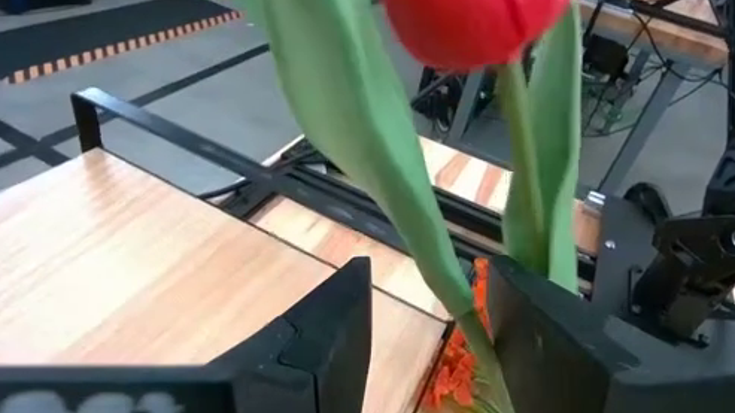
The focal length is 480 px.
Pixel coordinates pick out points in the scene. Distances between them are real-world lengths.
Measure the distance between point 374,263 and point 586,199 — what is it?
0.26 metres

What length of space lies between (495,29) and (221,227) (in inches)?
6.88

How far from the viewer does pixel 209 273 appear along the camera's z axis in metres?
0.20

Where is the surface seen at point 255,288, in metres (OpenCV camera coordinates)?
(-0.044, 0.032, 0.193)

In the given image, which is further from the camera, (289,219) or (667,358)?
(289,219)

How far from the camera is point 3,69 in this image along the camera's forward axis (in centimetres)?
207.0

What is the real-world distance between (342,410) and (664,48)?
61.85 inches

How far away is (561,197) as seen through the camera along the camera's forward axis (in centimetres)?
10.1

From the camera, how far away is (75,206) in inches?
8.34

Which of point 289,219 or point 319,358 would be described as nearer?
point 319,358

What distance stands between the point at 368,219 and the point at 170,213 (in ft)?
0.81

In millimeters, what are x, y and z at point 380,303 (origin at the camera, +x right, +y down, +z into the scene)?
(6, 39, 196)

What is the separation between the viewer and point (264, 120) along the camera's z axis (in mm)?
2116

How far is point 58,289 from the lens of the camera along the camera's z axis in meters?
0.18

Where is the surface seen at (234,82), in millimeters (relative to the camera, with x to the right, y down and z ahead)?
(-635, -595, 2332)

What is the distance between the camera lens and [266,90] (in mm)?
2329

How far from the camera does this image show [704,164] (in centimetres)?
228.3

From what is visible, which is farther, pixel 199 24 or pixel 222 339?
pixel 199 24

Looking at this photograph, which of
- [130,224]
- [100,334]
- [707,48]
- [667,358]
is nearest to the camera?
[667,358]

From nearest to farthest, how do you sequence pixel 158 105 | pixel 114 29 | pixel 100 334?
pixel 100 334 → pixel 158 105 → pixel 114 29

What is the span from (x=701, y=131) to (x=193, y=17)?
297.6 centimetres

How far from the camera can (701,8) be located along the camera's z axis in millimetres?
1356

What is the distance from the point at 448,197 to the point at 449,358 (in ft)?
0.66
